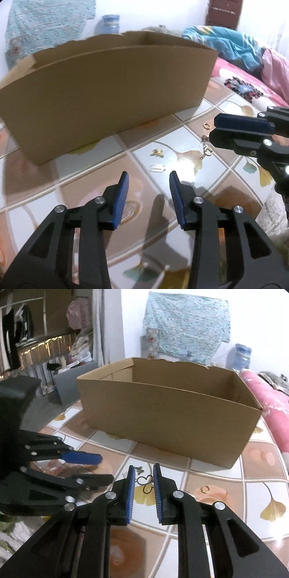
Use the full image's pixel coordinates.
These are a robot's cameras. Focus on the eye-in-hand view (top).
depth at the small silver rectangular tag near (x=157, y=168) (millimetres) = 155
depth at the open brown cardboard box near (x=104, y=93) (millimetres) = 126
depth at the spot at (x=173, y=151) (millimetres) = 171
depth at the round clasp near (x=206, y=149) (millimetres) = 175
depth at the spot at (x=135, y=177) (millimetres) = 146
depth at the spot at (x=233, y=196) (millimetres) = 132
